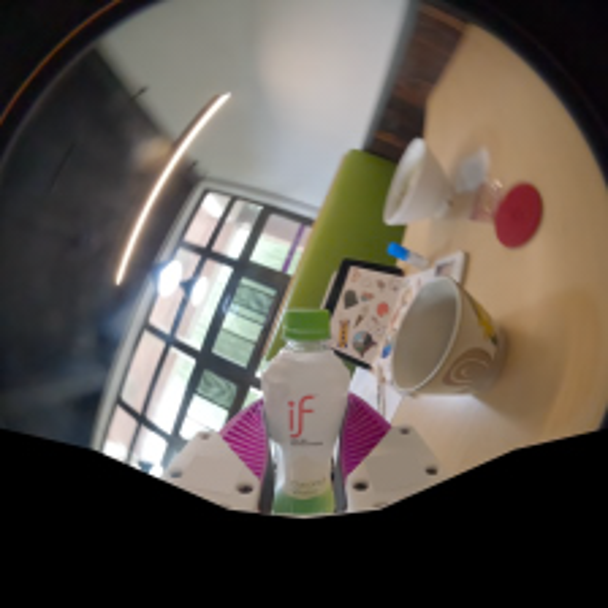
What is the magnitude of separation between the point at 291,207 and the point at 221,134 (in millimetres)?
1499

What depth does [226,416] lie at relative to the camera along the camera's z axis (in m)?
2.759

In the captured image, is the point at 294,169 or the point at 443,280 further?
the point at 294,169

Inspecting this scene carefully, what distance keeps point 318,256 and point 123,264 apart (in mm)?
974

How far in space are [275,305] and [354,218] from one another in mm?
2054

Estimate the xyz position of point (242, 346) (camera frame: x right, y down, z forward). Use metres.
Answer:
(-0.794, 0.555, 2.971)

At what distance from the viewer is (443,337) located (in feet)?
0.720

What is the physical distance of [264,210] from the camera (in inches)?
127.00

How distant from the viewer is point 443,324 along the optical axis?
217 mm

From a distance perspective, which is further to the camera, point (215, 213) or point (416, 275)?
point (215, 213)

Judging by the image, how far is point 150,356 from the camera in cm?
281.9

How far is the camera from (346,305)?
58.4 centimetres

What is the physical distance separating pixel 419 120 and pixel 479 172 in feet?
2.802

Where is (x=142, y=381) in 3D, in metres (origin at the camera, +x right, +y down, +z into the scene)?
(-2.346, 1.135, 2.704)

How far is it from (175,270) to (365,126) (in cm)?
188.3

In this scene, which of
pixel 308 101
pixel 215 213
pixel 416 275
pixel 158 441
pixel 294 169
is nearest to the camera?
pixel 416 275

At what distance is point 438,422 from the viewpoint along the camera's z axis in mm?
209

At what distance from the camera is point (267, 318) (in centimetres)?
302.9

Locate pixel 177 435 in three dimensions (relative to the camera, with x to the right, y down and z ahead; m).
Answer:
(-1.747, 1.830, 2.542)

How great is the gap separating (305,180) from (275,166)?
0.360 m

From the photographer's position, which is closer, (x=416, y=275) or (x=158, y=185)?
(x=416, y=275)

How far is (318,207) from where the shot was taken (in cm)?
296.6

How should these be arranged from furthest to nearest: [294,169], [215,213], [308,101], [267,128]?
[215,213] → [294,169] → [267,128] → [308,101]
